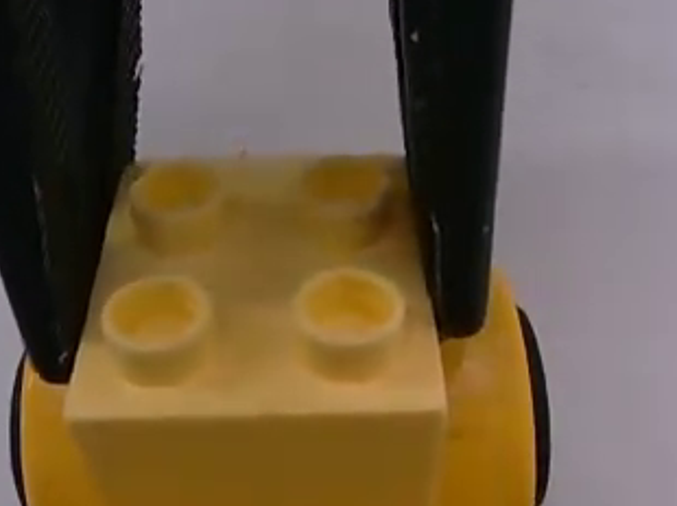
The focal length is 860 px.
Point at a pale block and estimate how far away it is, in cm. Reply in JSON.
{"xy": [258, 306], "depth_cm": 8.2}
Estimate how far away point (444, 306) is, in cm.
7.9
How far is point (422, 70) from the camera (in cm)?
7.0
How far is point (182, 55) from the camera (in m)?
0.202
